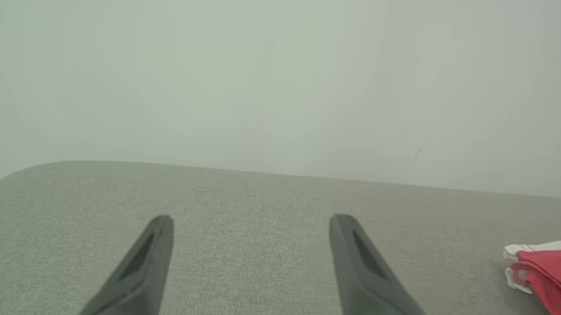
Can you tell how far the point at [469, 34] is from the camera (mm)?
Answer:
That's 642mm.
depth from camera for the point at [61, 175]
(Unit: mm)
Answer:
Its depth is about 446mm.
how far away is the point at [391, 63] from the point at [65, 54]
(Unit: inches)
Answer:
20.2in or so.
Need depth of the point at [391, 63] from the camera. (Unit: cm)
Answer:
The point at [391, 63] sits about 64.9cm away.
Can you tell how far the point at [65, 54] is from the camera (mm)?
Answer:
Maybe 610mm.
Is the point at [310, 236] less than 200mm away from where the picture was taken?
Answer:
No.
